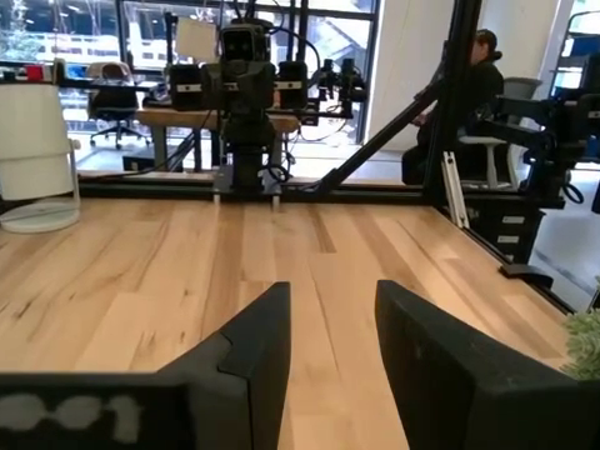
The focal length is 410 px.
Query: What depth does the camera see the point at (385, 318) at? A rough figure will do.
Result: 4 in
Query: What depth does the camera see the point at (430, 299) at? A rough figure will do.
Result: 18 in
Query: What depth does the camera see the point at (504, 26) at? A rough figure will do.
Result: 152 in
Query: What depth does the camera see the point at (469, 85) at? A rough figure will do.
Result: 28 in
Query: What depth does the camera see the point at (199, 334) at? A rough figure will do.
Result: 15 in
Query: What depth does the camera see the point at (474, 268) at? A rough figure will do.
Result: 22 in
